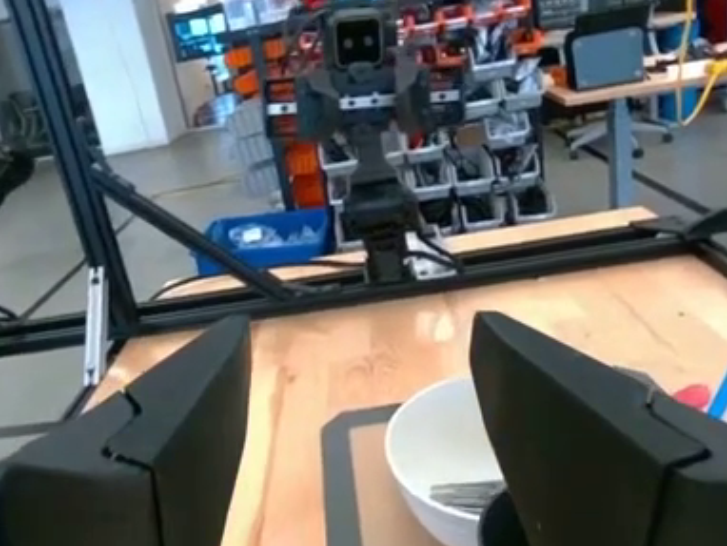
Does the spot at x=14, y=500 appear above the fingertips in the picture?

no

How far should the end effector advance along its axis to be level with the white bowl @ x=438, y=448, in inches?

approximately 11.0 inches

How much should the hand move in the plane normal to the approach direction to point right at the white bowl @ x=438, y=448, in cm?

right: 9.3 centimeters, down: 25.7 centimeters

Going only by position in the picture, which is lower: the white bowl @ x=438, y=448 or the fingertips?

the white bowl @ x=438, y=448

